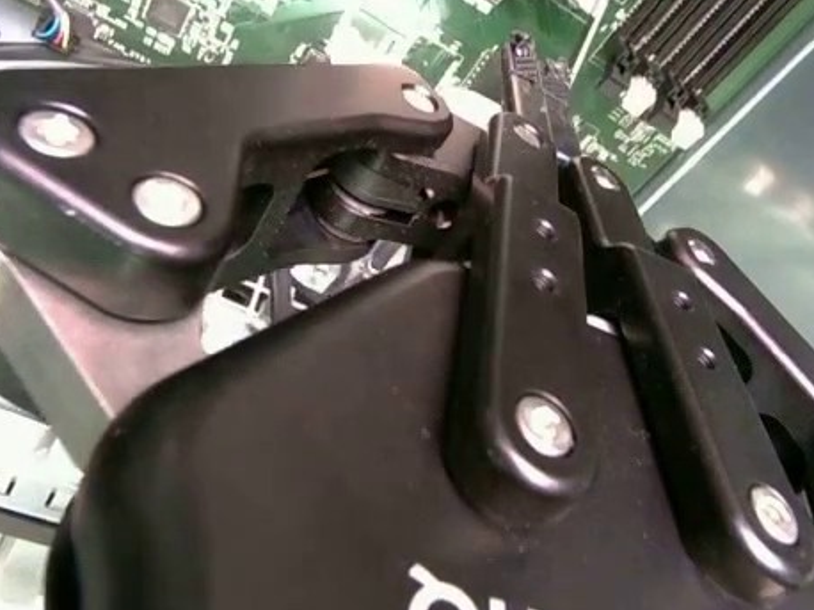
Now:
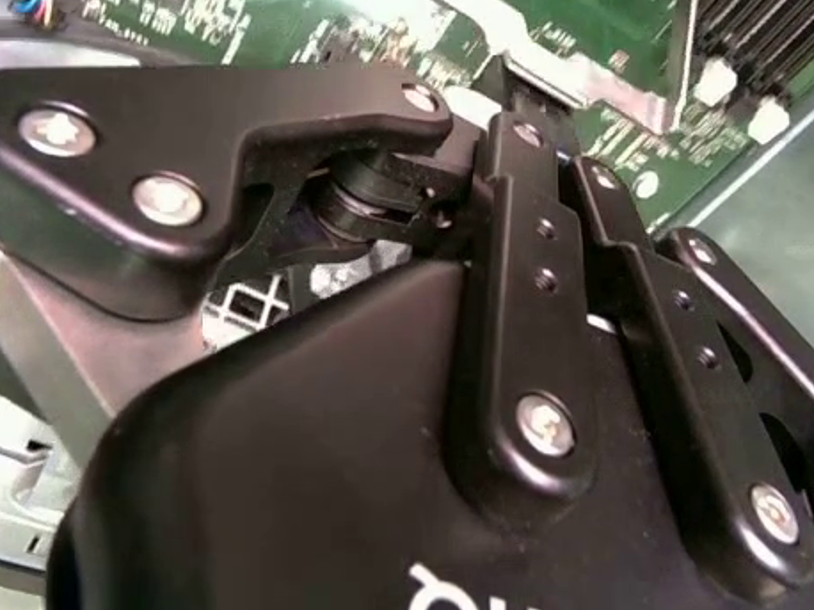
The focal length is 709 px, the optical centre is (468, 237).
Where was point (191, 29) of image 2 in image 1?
[187, 50]
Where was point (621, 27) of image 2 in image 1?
[560, 47]
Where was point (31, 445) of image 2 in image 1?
hidden
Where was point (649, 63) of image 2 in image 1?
[587, 78]
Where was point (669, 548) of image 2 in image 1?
on the gripper
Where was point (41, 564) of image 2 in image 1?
[56, 518]
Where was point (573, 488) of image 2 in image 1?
on the gripper
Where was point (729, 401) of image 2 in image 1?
on the gripper
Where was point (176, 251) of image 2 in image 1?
on the gripper
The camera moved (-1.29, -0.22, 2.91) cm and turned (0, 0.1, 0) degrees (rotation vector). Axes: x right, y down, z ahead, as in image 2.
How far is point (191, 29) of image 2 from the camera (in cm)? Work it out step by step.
Same point in image 1: (187, 50)
Lens distortion: small
Corrected for the turn = (187, 50) rotated by (0, -0.1, 0) degrees = (186, 50)
Shift in y = 50 - 29 = 21 px
Pixels from centre = 50 - 237 = -187 px
Depth = (focal length × move down - pixels from centre × move ahead) / shift = (709 × (-0.22) - (-187) × 2.91) / 21 = (-155.98 - (-544.17)) / 21 = 388.19 / 21 = 18.5 cm
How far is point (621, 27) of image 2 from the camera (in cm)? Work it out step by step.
Same point in image 1: (560, 47)
Lens distortion: small
Corrected for the turn = (560, 47) rotated by (0, -0.1, 0) degrees = (559, 47)
Shift in x = 559 - 621 = -62 px
Pixels from centre = 559 - 468 = 91 px
Depth = (focal length × move right - pixels from centre × move ahead) / shift = (709 × (-1.29) - 91 × 2.91) / (-62) = (-914.61 - 264.81) / (-62) = -1179.42 / (-62) = 19.0 cm
